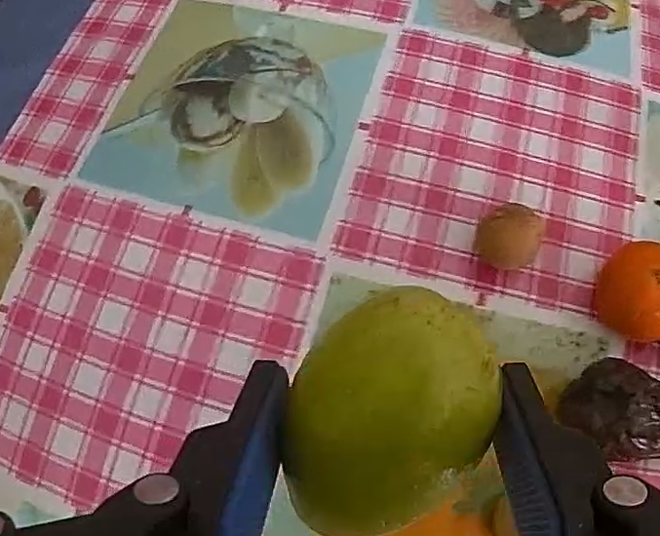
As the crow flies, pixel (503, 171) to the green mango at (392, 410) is 7.0 inches.
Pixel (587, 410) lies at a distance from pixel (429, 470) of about 4.4 inches.
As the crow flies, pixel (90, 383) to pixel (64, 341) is 0.8 inches.
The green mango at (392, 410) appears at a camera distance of 3.7 inches.
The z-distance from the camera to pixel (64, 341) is 8.7 inches.
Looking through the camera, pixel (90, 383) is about 8.5 inches away.
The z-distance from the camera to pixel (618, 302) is 7.9 inches.
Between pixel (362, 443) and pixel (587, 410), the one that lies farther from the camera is pixel (587, 410).
